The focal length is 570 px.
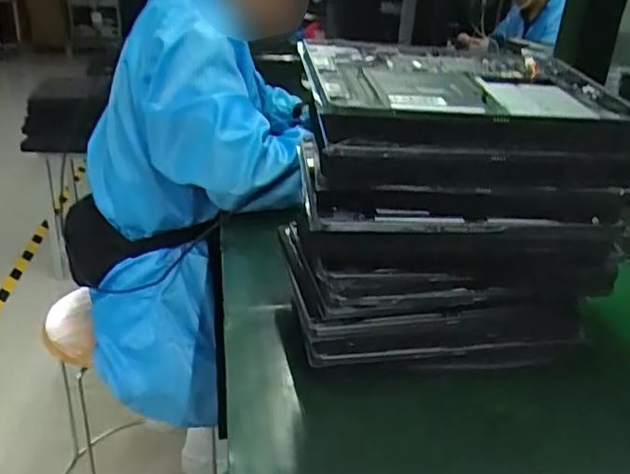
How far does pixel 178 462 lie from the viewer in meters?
1.342

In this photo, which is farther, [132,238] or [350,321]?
[132,238]

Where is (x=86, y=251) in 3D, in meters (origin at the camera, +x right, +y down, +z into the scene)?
(-0.368, 0.023, 0.929)

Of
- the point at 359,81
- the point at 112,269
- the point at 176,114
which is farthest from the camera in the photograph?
the point at 112,269

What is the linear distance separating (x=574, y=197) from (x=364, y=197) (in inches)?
6.61

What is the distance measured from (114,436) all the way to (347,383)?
109.2 centimetres

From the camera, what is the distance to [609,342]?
50.8 centimetres

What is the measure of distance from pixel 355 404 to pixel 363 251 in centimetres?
14.2

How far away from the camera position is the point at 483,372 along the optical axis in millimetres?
510

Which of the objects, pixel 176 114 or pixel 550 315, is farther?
pixel 176 114

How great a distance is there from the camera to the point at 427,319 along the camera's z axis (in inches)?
19.51

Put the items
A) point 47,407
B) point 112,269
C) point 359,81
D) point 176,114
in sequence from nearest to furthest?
point 359,81 < point 176,114 < point 112,269 < point 47,407

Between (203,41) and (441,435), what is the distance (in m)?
0.588

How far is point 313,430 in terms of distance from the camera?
0.501 metres

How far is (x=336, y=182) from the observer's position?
43.7cm

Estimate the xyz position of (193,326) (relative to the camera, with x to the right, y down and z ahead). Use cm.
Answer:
(-19.6, 14.5, 93.3)

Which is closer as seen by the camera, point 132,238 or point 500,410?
point 500,410

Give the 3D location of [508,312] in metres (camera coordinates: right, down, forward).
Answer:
(0.171, 0.067, 0.507)

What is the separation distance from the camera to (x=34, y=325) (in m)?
1.690

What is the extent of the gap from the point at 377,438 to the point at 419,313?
11.8cm

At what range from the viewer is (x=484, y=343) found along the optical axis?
510 mm

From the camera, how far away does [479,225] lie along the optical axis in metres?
0.457

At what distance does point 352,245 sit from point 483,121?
0.135m
